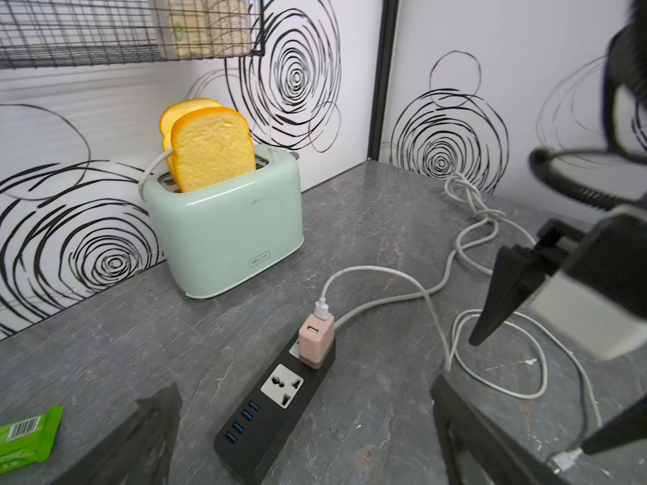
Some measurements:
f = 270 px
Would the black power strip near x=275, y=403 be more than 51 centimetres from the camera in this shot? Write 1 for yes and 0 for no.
0
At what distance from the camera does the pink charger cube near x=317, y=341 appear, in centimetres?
27 centimetres
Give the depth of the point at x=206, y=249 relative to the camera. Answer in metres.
0.35 metres
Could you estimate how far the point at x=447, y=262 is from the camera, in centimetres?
48 centimetres
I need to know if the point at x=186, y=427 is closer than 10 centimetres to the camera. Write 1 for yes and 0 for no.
0
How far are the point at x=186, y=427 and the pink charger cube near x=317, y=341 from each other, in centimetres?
16 centimetres
